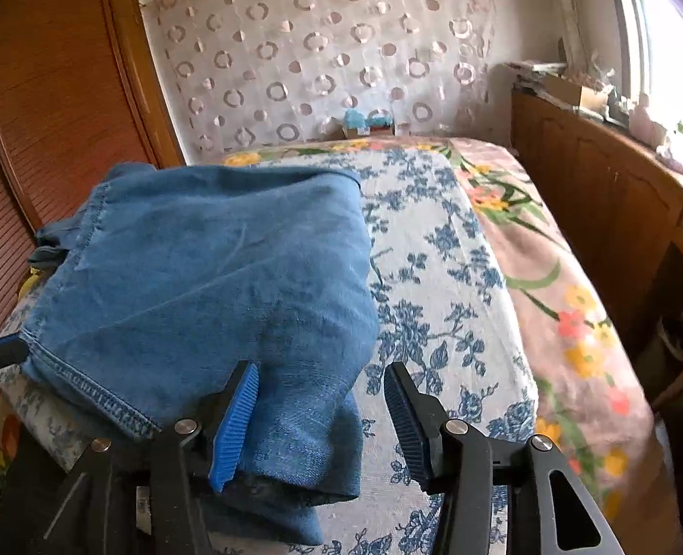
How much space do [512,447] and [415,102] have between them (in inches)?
85.67

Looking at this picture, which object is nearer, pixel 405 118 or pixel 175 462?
pixel 175 462

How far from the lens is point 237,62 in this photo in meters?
1.64

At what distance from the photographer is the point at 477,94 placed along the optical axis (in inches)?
65.08

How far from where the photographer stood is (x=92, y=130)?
0.79 metres

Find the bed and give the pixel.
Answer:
(446, 274)

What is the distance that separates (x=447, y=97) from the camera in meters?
1.71

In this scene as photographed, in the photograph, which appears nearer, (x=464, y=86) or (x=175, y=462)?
(x=175, y=462)

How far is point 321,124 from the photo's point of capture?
1.98m

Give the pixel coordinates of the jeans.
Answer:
(205,279)

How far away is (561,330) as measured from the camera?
517 millimetres

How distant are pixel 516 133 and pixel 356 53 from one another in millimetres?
1205

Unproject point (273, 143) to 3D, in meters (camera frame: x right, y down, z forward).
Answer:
(-0.498, -1.018, 2.082)

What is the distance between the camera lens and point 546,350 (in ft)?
1.61

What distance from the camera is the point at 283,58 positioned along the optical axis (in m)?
1.64

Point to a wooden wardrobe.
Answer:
(43, 97)

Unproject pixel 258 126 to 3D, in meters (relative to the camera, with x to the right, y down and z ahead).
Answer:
(-0.590, -1.130, 1.989)

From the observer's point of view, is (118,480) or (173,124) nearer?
(118,480)

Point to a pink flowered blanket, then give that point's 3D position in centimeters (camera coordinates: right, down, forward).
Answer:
(567, 274), at (58.9, -1.9, 62.3)

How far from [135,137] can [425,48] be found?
1777mm

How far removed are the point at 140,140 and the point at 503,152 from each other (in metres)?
1.72
